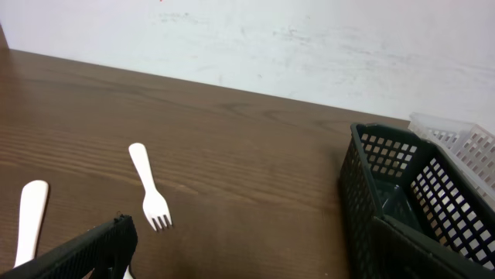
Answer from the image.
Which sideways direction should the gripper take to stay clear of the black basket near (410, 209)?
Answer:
left
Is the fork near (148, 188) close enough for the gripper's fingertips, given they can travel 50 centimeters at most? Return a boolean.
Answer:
true
